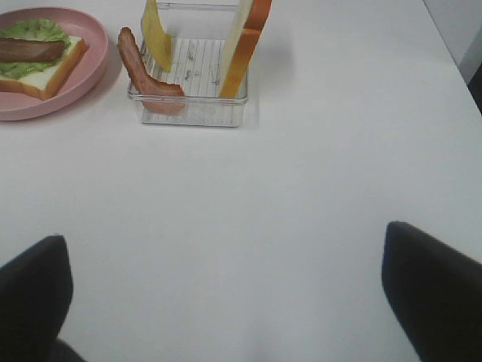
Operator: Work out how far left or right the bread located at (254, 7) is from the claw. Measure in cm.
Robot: 4.2cm right
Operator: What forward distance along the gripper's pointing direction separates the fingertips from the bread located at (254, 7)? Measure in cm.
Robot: 33.8cm
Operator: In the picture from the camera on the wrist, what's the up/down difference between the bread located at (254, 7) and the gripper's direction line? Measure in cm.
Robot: 5.9cm up
